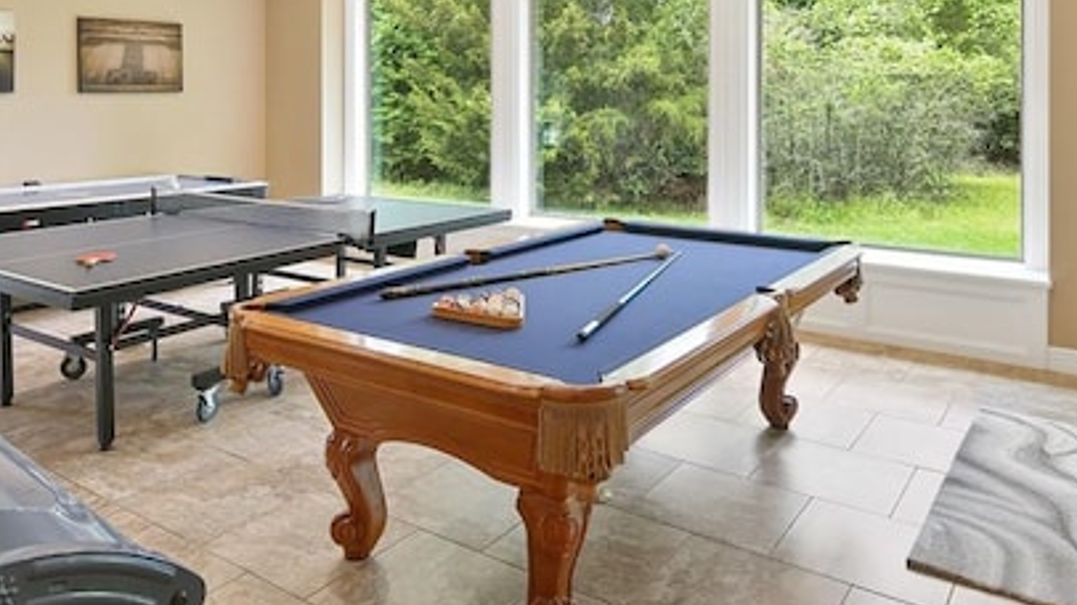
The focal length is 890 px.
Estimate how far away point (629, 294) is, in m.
2.813
